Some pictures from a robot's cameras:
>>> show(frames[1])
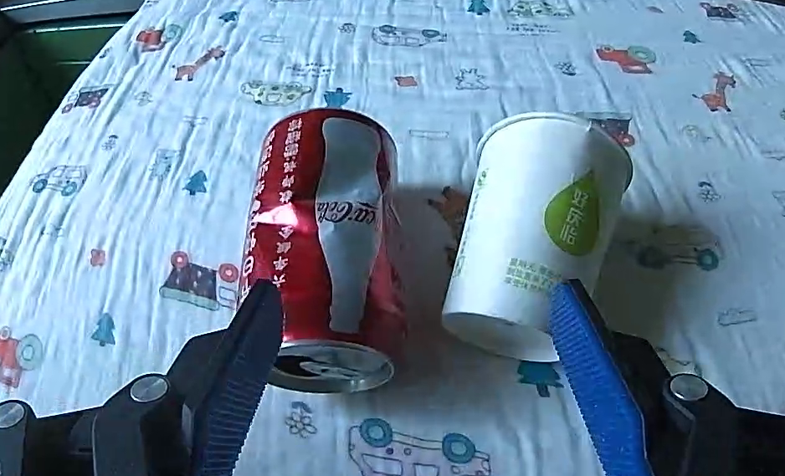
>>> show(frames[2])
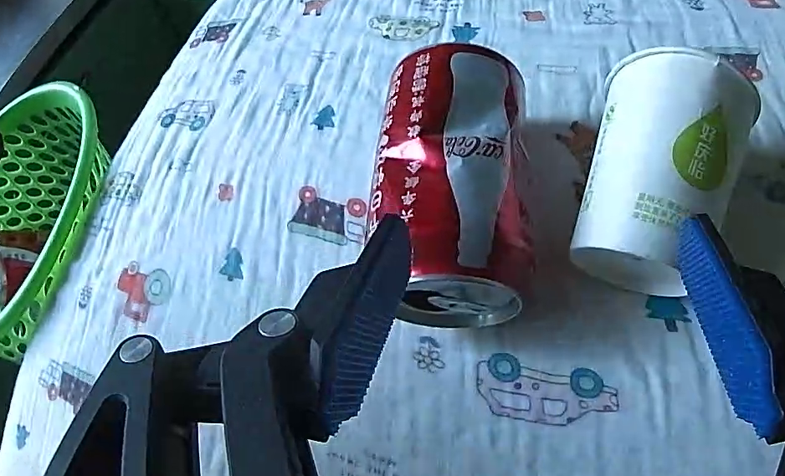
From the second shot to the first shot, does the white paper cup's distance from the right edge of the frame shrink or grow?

Grow.

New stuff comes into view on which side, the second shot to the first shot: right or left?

Right.

